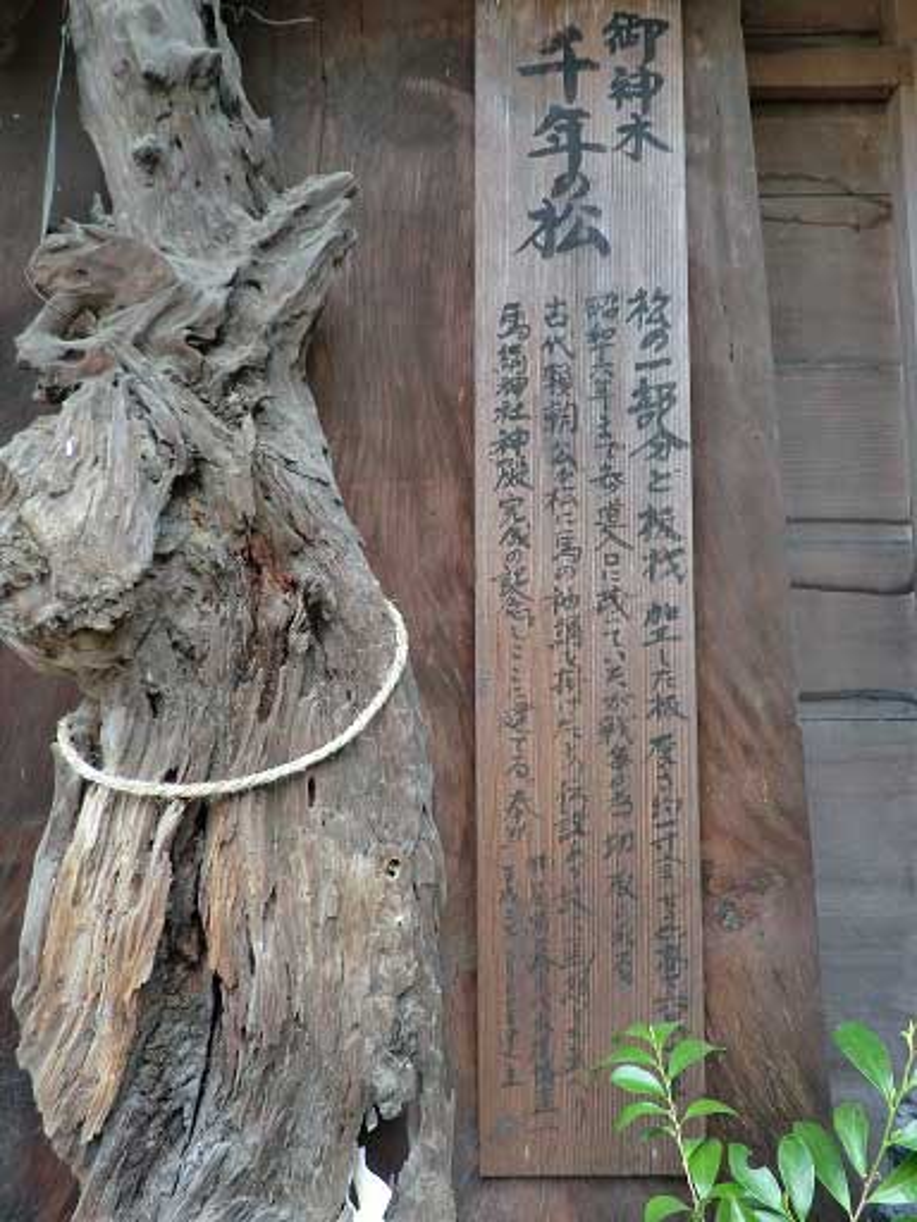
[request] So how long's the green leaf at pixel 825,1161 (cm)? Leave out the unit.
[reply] 8
